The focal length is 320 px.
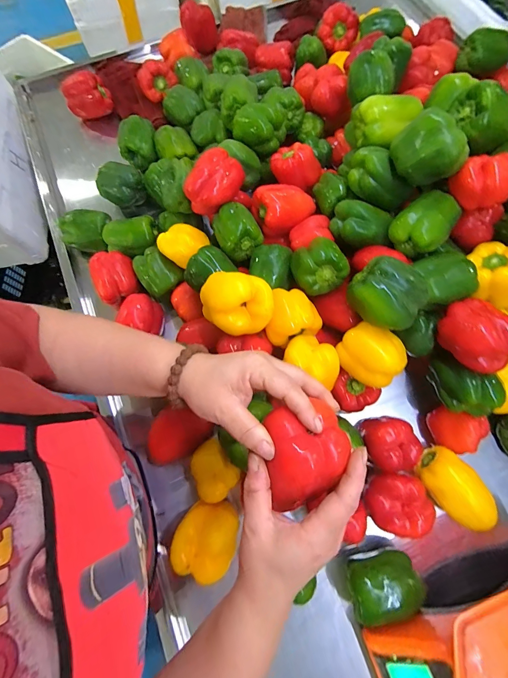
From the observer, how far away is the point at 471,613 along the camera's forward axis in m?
0.356

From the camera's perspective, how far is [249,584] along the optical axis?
26.7cm

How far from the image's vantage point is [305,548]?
10.01 inches

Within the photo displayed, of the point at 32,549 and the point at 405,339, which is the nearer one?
the point at 32,549

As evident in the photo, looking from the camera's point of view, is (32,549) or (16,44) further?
(16,44)

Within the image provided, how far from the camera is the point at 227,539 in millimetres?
427

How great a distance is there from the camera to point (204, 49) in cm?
74.0

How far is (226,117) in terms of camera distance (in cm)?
58.4

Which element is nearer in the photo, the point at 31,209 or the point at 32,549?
the point at 32,549

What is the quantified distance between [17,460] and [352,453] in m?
0.238

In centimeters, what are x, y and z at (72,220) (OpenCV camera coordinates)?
(-33.0, -22.1, 59.3)

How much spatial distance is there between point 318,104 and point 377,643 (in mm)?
843

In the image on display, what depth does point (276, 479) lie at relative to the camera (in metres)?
0.267

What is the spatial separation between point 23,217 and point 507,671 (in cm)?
115.3

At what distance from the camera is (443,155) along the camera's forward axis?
1.219 feet

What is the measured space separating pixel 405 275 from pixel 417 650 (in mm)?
436

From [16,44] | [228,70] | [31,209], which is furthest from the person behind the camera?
[16,44]

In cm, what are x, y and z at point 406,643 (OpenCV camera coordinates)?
(18.3, 35.8, 40.0)

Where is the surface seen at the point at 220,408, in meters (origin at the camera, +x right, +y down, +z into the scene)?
(-0.027, 0.058, 0.282)

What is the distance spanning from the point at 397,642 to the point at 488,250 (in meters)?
0.517

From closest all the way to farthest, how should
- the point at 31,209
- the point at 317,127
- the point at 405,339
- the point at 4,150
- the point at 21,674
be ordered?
the point at 21,674
the point at 405,339
the point at 317,127
the point at 4,150
the point at 31,209

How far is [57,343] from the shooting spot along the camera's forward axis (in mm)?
340

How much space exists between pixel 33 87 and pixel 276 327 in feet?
3.076
